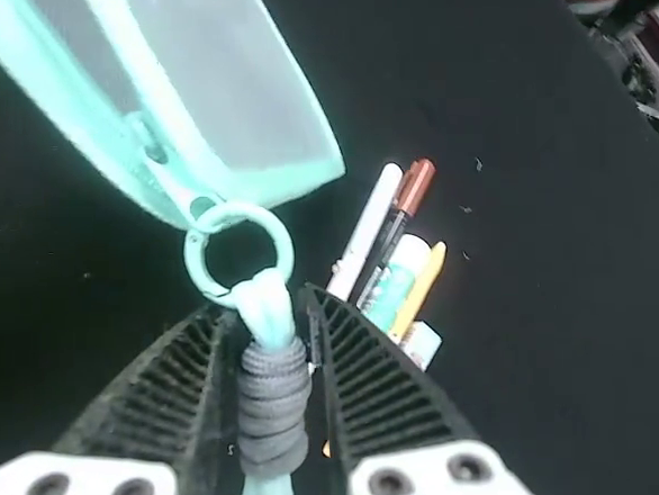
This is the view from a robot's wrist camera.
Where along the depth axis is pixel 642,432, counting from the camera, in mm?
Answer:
368 millimeters
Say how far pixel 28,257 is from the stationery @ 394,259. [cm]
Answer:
19.6 centimeters
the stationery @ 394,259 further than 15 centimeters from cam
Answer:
yes
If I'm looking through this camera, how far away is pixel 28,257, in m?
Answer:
0.247 meters
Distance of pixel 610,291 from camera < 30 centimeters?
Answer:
no
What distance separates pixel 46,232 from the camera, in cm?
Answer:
25.2 centimeters
